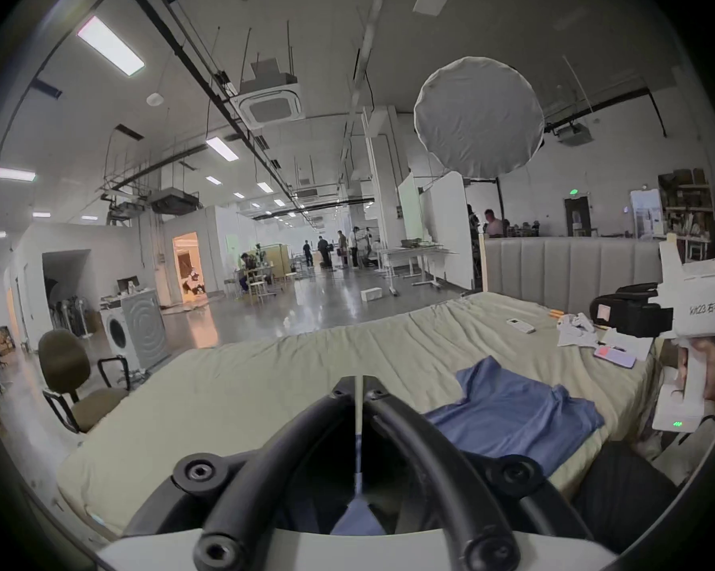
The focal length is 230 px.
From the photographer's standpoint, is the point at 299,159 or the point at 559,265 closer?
the point at 559,265

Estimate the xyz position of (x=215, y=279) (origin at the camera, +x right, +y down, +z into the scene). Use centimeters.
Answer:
(-452.5, -15.4, 639.9)

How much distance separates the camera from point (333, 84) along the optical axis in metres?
4.27

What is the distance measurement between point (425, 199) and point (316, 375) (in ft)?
13.72

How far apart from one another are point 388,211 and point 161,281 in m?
7.48

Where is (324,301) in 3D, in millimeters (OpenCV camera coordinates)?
(-620, 293, 4228)

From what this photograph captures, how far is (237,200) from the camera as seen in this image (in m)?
7.21

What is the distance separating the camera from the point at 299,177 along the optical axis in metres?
7.98

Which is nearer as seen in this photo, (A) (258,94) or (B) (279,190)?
(A) (258,94)

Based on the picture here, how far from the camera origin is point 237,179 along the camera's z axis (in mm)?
6784

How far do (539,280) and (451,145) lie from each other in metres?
1.00

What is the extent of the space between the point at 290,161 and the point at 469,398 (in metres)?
9.29

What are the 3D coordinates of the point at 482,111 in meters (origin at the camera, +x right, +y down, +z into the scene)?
(0.743, -1.024, 0.950)

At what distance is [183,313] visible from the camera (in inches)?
186.27

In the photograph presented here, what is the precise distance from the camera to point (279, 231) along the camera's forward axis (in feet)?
25.41

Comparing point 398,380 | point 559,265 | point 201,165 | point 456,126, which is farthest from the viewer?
point 201,165

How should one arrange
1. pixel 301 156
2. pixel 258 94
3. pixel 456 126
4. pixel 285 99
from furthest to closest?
pixel 301 156, pixel 285 99, pixel 258 94, pixel 456 126

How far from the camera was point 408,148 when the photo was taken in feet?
20.32

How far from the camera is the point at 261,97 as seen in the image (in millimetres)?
2315

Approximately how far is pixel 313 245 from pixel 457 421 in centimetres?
799.3

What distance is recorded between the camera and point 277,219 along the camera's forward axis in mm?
7653

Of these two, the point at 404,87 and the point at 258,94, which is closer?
the point at 258,94

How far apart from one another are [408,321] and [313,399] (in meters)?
0.68
